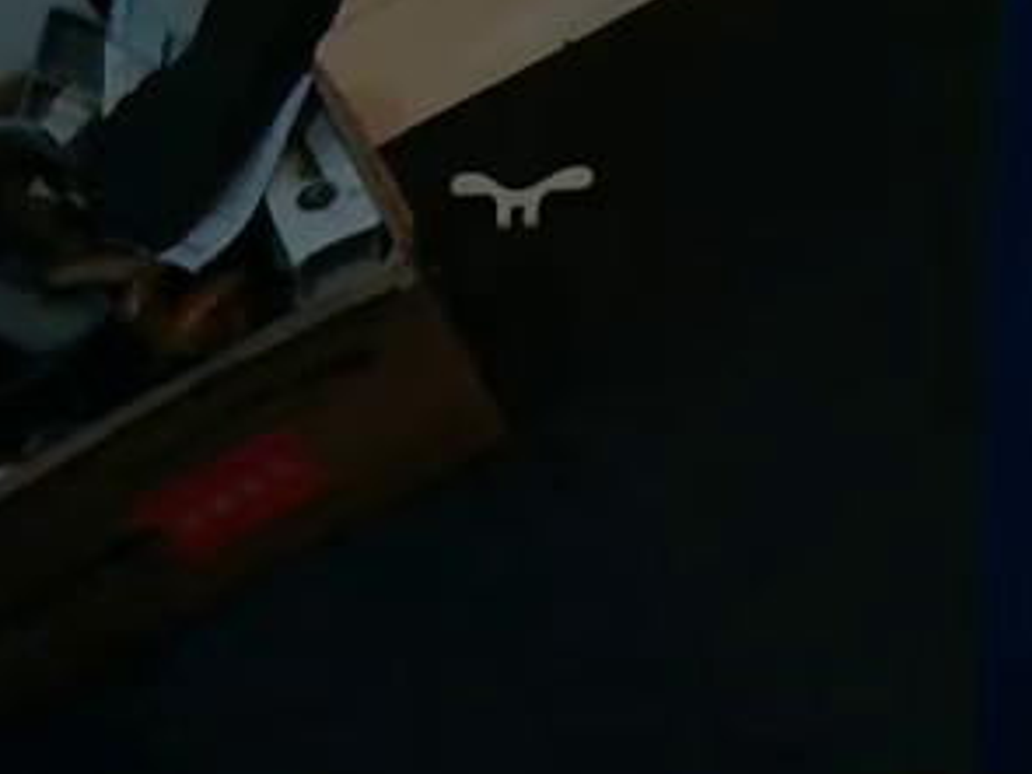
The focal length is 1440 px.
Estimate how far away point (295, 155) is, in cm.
78.1
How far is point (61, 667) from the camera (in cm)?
80.1
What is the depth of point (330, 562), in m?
0.82
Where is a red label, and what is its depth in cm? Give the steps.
Location: (250, 488)
Opposite edges: (166, 537), (308, 455)
Size in the image = √((308 - 166)² + (537 - 455)²) = 164 px
Real size ≈ 8.7 cm
Depth = focal length × real size / size in the image = 1440 × 8.7 / 164 = 76.4 cm
